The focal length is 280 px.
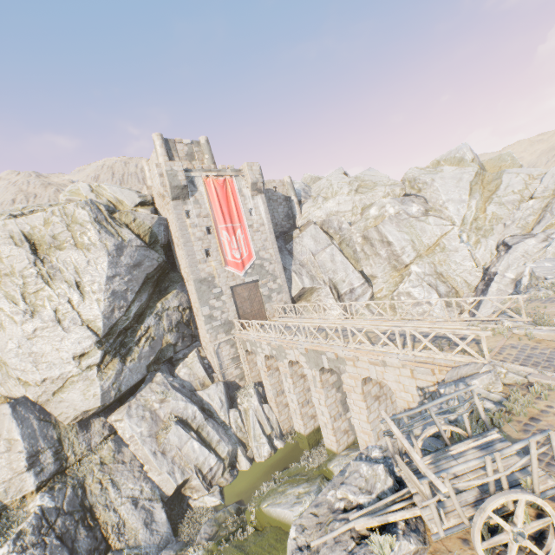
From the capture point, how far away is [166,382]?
20.0 meters

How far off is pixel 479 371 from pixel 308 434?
45.0ft

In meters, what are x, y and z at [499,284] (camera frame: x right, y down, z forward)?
(17.50, 0.51, 21.92)

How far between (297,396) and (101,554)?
12633mm

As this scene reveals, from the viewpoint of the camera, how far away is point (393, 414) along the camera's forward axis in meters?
5.40

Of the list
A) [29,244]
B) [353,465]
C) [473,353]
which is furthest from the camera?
[29,244]

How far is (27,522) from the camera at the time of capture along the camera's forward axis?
516 inches

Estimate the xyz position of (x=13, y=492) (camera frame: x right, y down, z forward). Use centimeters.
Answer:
(-1320, 1077, 1388)

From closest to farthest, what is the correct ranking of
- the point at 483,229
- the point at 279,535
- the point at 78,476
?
the point at 279,535, the point at 78,476, the point at 483,229

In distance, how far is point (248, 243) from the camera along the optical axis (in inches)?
1003

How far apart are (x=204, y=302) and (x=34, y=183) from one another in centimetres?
7317

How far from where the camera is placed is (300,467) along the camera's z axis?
17.1 meters

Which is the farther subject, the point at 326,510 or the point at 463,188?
the point at 463,188

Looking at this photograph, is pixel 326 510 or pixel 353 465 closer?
pixel 326 510

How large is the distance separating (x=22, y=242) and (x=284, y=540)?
23249 millimetres

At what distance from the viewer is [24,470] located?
47.4ft

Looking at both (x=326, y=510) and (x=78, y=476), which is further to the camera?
(x=78, y=476)

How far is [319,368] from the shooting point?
16.1m

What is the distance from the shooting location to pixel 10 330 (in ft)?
55.4

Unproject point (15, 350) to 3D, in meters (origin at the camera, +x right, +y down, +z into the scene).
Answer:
(-15.67, 4.38, 16.58)

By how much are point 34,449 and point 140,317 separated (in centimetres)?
893

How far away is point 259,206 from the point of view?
26703mm

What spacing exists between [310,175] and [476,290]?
27.4 metres
